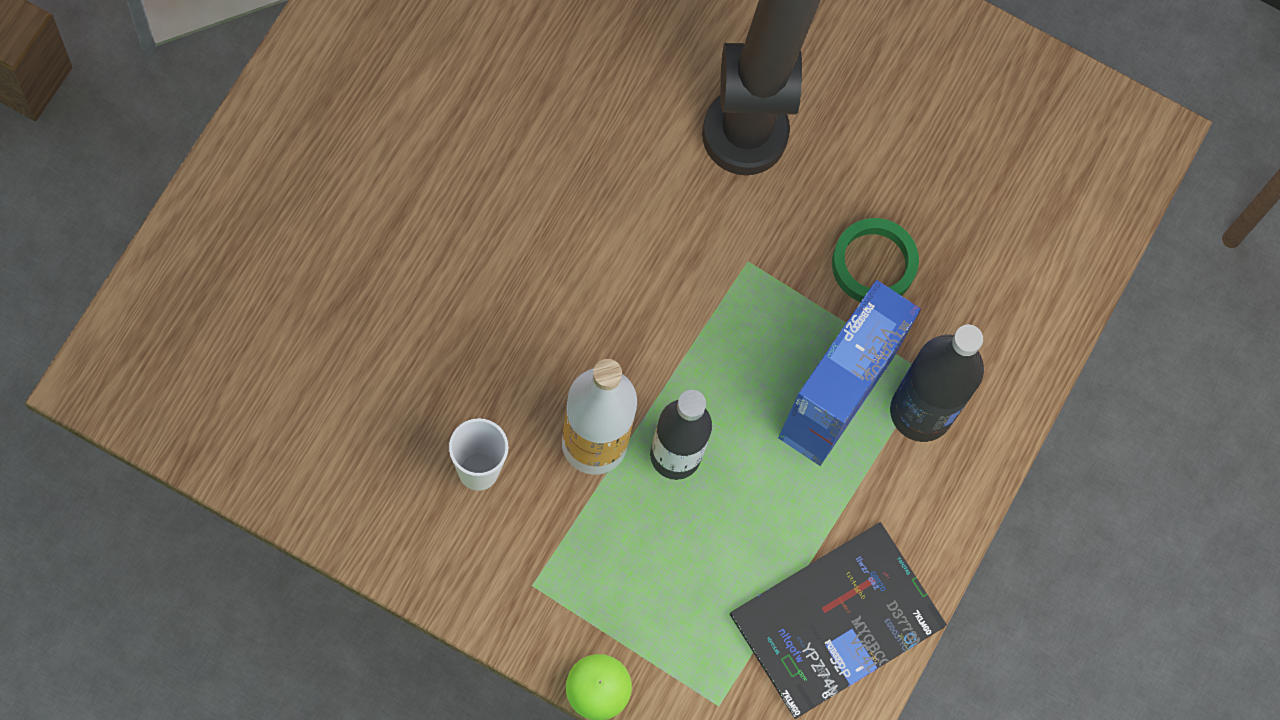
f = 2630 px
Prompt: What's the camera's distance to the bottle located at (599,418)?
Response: Maybe 2.83 m.

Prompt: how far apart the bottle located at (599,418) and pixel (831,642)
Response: Somewhere around 0.40 m.

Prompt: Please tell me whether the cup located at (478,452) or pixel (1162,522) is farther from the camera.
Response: It's pixel (1162,522).

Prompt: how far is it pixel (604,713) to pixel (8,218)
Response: Estimated: 1.38 m.

